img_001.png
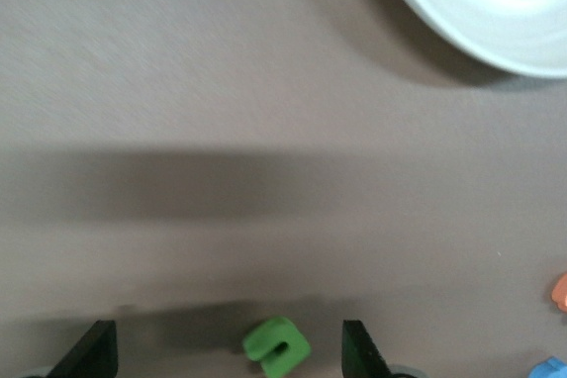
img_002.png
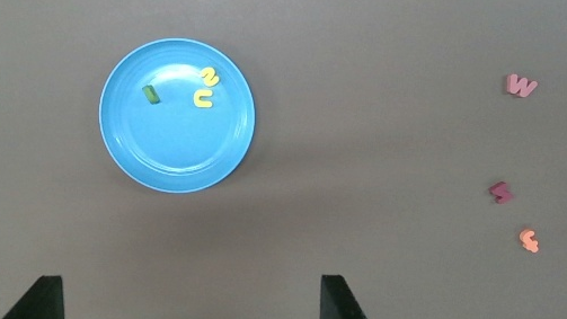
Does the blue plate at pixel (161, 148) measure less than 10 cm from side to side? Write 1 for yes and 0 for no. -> 0
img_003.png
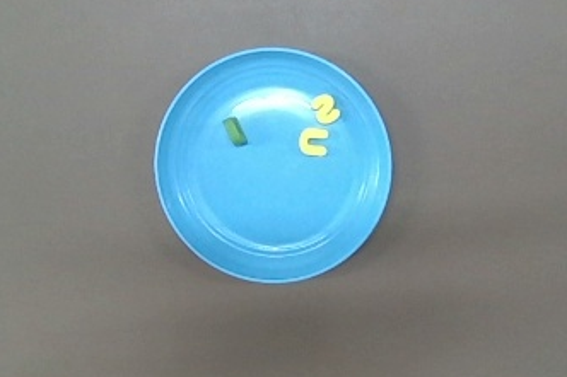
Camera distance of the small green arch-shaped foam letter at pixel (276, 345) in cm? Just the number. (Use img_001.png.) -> 17.7
